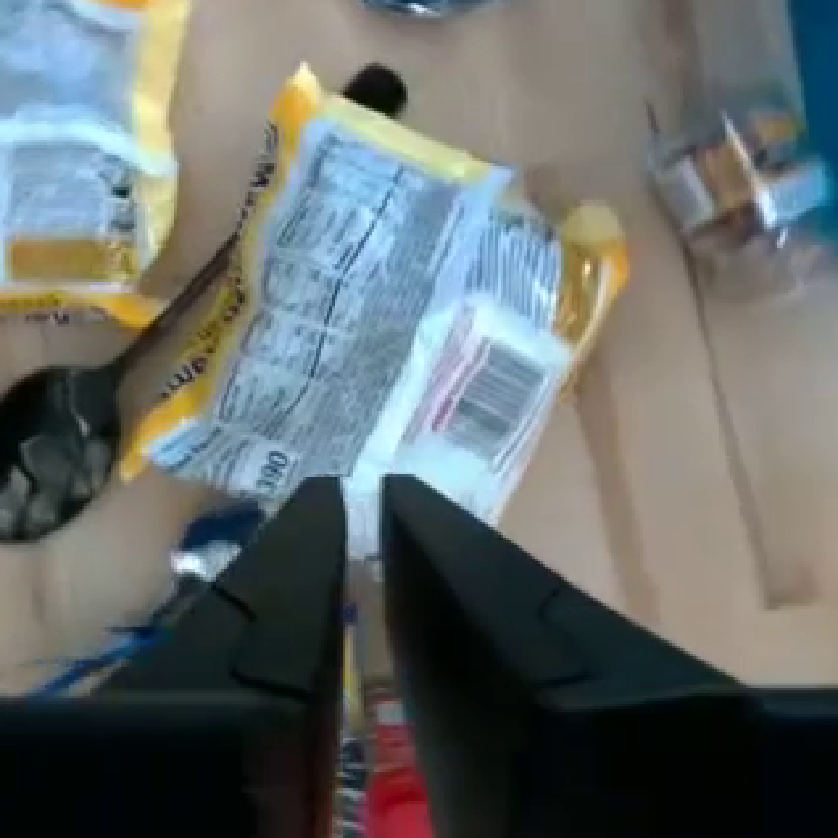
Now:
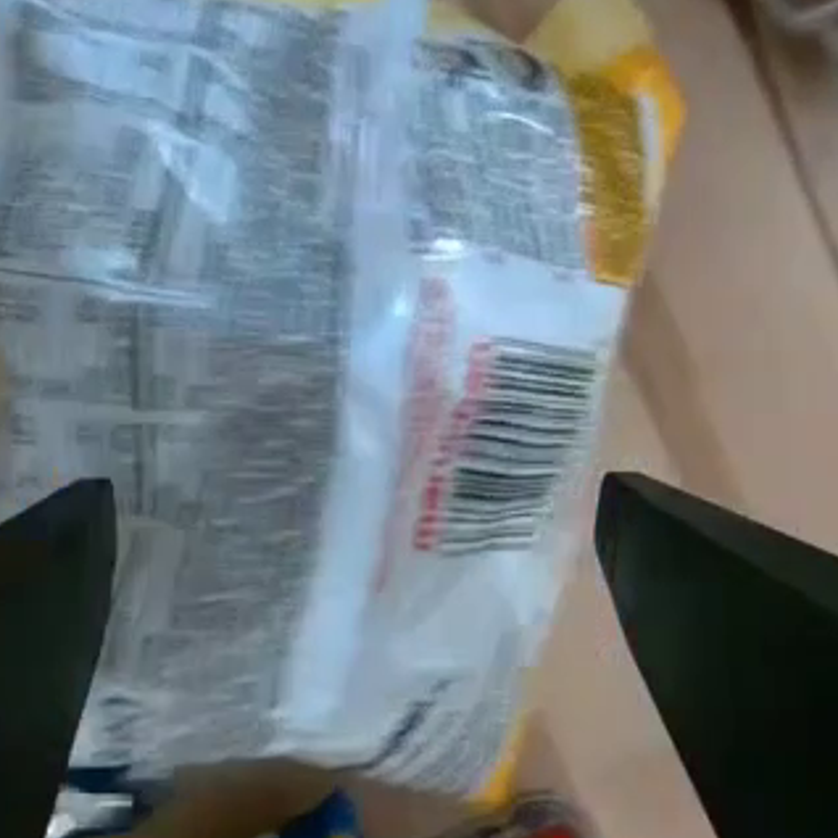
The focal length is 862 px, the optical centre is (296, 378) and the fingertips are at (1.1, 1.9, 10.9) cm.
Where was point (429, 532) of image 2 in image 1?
[441, 423]
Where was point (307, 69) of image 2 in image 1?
[437, 206]
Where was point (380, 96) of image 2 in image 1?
[469, 226]
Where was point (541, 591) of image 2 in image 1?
[498, 487]
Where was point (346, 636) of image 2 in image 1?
[390, 454]
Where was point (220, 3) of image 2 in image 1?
[406, 168]
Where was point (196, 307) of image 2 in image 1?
[361, 287]
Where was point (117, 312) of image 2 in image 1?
[328, 280]
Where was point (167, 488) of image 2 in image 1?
[326, 364]
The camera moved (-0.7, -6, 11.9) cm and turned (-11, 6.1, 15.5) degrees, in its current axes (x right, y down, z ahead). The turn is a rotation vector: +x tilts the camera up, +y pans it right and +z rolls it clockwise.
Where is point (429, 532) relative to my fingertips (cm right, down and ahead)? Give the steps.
Match in image 1: (441, 423)
Lens distortion: small
Without the rotation = (441, 423) rotated by (11, -6.1, -15.5) degrees = (334, 231)
Disparity in y = 231 − 532 = -301 px
Pixels from centre = 231 − 378 = -147 px
Depth = (focal length × move down − pixels from centre × move ahead) / disparity = (862 × (-6) − (-147) × 11.9) / (-301) = (-5172 − (-1749.3)) / (-301) = -3422.7 / (-301) = 11.4 cm
Right of the camera = (x − centre x) × depth / focal length = (429 − 296) × 11.4 / 862 = 1.8 cm
Down from the camera = (y − centre y) × depth / focal length = (532 − 378) × 11.4 / 862 = 2.0 cm
From the fingertips = (right, down, depth) − fingertips = (1.8, 2.0, 11.4) − (1.1, 1.9, 10.9) = (0.7, 0.1, 0.5) cm
Between the fingers? yes
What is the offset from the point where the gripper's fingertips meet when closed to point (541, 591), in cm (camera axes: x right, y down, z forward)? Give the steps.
Match in image 1: (498, 487)
Lens distortion: small
Without the rotation = (498, 487) rotated by (11, -6.1, -15.5) degrees = (403, 278)
Disparity in y = 278 − 591 = -313 px
Pixels from centre = 278 − 378 = -100 px
Depth = (focal length × move down − pixels from centre × move ahead) / disparity = (862 × (-6) − (-100) × 11.9) / (-313) = (-5172 − (-1190)) / (-313) = -3982 / (-313) = 12.7 cm
Right of the camera = (x − centre x) × depth / focal length = (541 − 296) × 12.7 / 862 = 3.6 cm
Down from the camera = (y − centre y) × depth / focal length = (591 − 378) × 12.7 / 862 = 3.1 cm
From the fingertips = (right, down, depth) − fingertips = (3.6, 3.1, 12.7) − (1.1, 1.9, 10.9) = (2.5, 1.2, 1.8) cm
Between the fingers? no
